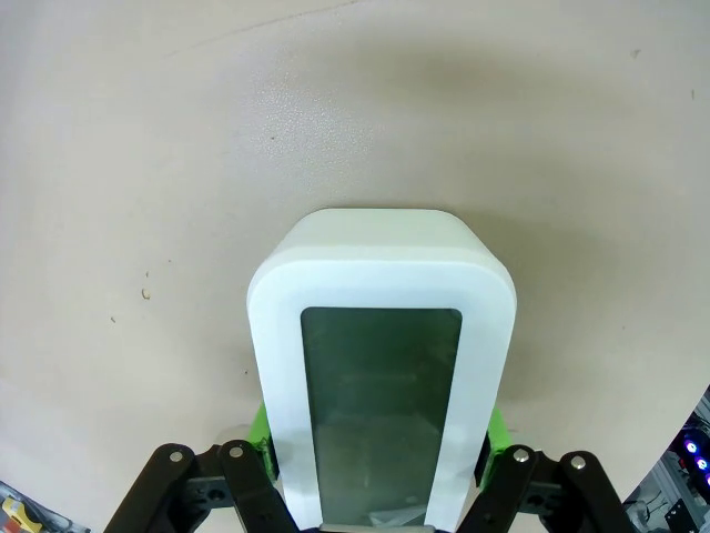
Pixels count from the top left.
From the lens, the spot at pixel [363, 422] is about 10.5 cm away.
The camera depth at the spot at pixel [48, 250] is 15.0 cm.
The spot at pixel [162, 492] lies at roughly 7.9 cm from the camera.
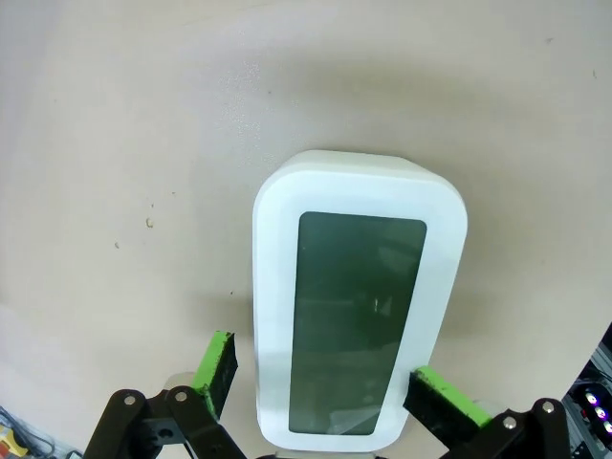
From the lens, the spot at pixel [207, 211] is about 15.8 cm away.
The camera depth at the spot at pixel [202, 420] is 8.2 cm.
The spot at pixel [450, 324] lies at roughly 17.4 cm from the camera.
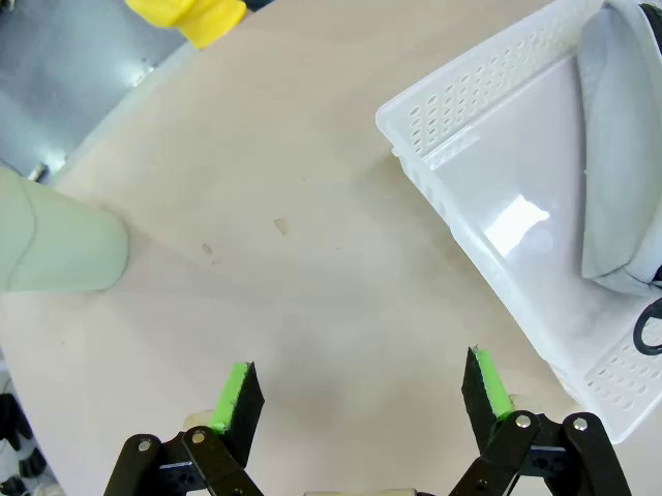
From the lens, the spot at pixel [499, 83] is about 21.7 cm away.
The camera depth at the spot at pixel [421, 270] is 23.9 cm.
The spot at pixel [292, 28] lies at roughly 28.4 cm from the camera.
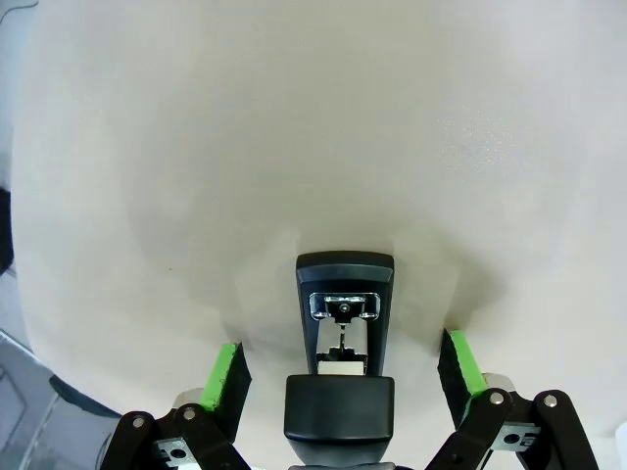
From the lens, the spot at pixel [356, 227] is about 11.4 cm away.
The camera depth at the spot at pixel [522, 237] is 10.9 cm.
The spot at pixel [459, 37] lies at roughly 7.8 cm from the camera.
